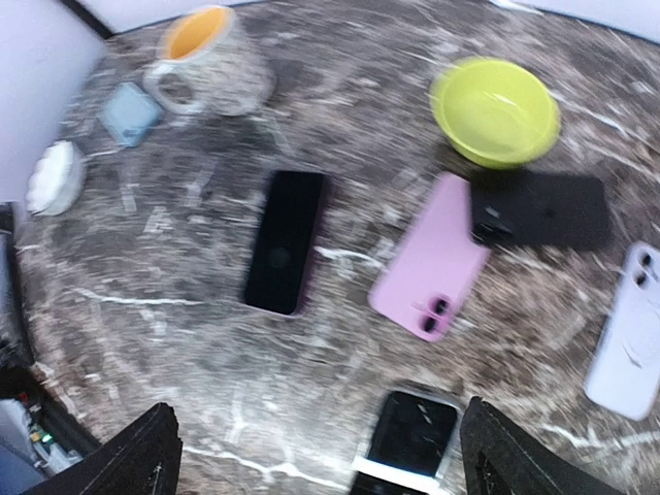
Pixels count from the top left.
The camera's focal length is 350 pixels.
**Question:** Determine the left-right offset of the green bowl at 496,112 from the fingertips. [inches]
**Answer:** 6.8 in right.

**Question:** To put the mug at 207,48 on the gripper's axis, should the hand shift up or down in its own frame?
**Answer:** Up.

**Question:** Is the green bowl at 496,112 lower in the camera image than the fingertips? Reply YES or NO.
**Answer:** NO.

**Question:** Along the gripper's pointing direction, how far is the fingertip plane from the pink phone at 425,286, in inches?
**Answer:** Around 7.6 in.

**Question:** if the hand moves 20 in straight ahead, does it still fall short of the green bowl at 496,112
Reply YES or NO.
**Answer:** NO.

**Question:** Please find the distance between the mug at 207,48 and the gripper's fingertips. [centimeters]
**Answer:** Around 34.6 cm.

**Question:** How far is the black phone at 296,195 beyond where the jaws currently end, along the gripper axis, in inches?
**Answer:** Around 11.1 in.

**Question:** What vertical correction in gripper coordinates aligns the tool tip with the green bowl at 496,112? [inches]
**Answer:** 3.0 in up.

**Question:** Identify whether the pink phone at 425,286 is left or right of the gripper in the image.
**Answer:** Right.

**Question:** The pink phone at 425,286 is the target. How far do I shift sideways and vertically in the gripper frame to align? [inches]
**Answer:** 3.5 in right and 2.8 in down.

